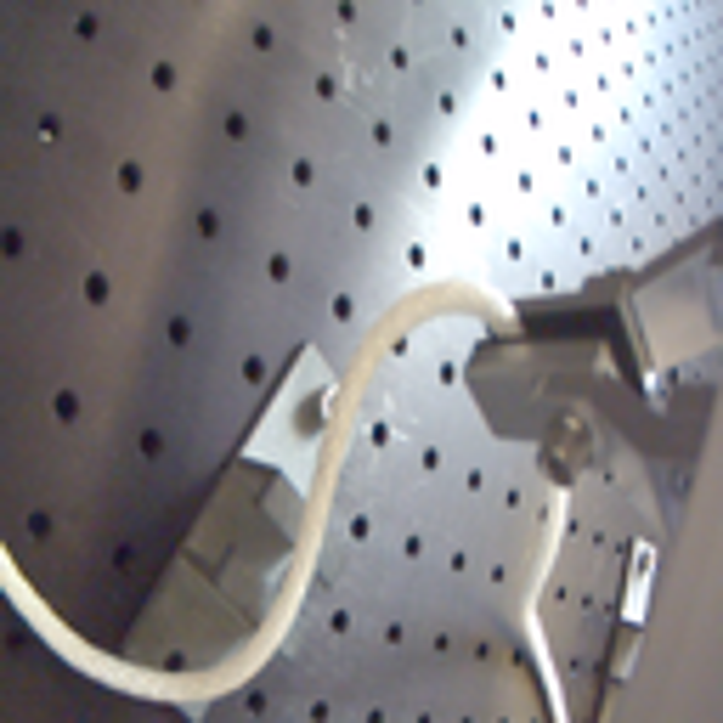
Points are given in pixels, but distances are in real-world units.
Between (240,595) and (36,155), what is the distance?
99 mm

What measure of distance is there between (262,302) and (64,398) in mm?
61

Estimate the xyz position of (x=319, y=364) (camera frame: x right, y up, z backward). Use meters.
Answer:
(-0.014, 0.000, -0.180)

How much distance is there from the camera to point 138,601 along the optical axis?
0.491ft

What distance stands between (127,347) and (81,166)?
1.50 inches

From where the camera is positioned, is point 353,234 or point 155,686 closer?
point 155,686

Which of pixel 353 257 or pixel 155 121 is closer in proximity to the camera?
pixel 155 121

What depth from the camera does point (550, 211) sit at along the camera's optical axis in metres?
0.255

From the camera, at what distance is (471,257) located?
0.224 metres

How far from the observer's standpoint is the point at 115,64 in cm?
14.5

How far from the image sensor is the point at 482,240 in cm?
22.8

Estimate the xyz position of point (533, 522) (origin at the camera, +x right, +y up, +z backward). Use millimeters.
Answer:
(72, -51, -247)

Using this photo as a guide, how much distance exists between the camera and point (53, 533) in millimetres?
136

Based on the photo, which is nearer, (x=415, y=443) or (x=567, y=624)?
(x=415, y=443)

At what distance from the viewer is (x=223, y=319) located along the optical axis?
0.165 m

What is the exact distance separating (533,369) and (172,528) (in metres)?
0.101

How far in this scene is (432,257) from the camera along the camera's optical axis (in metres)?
0.212

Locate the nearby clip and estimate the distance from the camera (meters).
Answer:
(268,511), 0.143 meters
